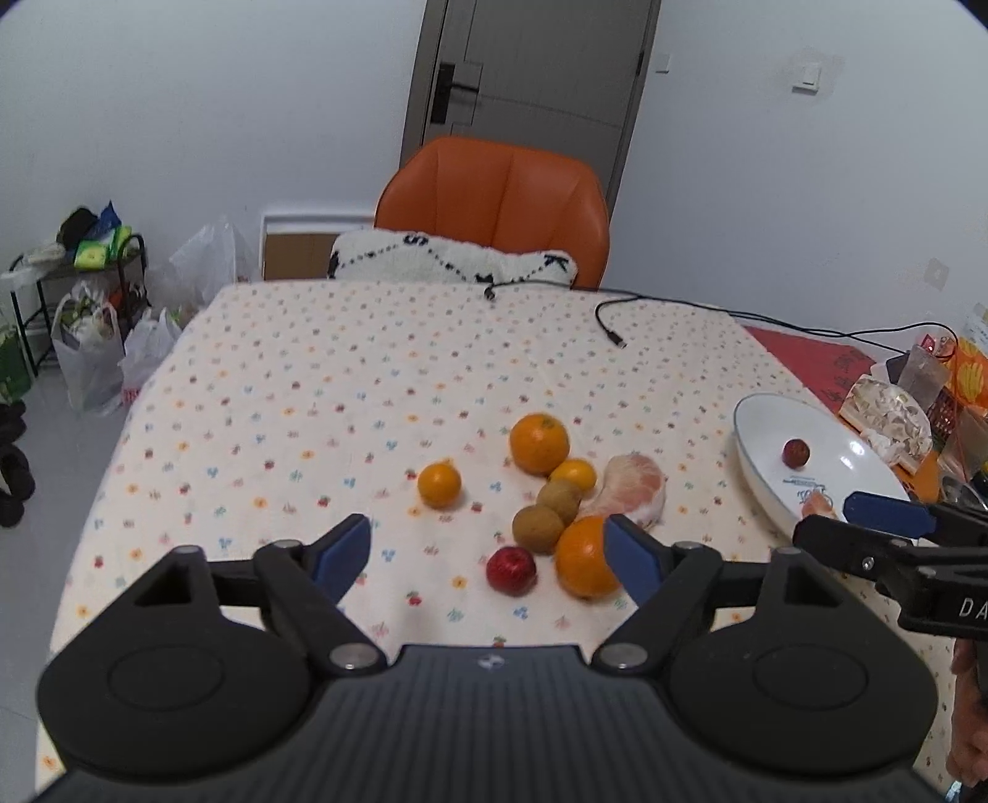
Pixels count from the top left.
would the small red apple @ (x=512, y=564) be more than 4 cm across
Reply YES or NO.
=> NO
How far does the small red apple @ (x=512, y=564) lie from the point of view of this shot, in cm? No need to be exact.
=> 22 cm
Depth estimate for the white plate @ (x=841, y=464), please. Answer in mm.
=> 345 mm
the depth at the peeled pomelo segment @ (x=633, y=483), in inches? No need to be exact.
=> 11 in
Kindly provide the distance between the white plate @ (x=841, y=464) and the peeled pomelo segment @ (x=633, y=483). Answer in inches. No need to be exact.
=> 10 in
